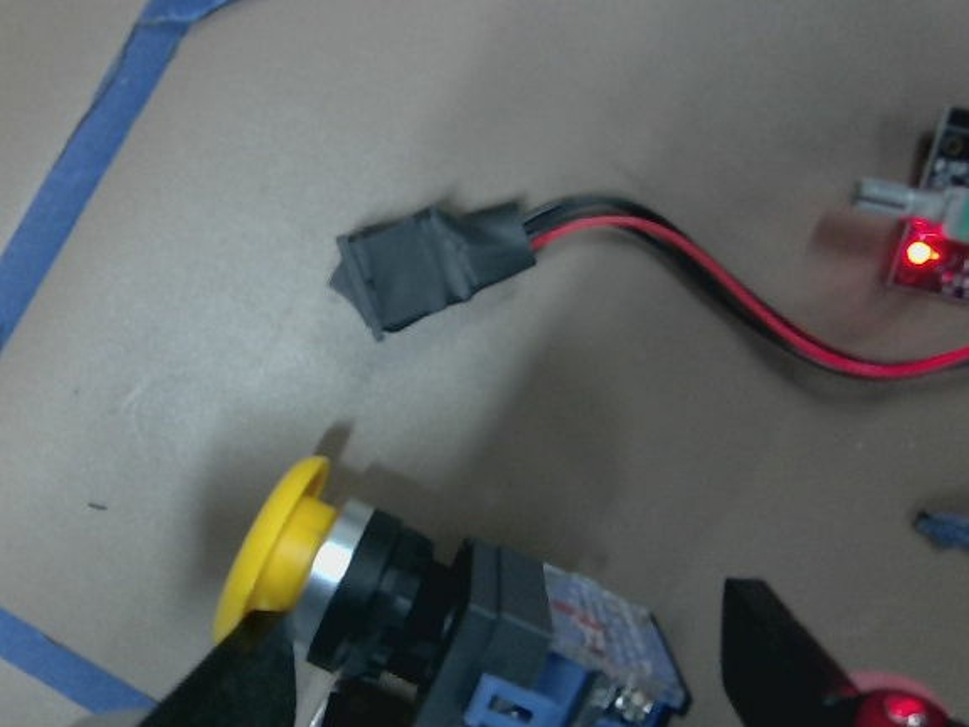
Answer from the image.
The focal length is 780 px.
the black connector L/R: left
depth of the black connector (inches): 5.8
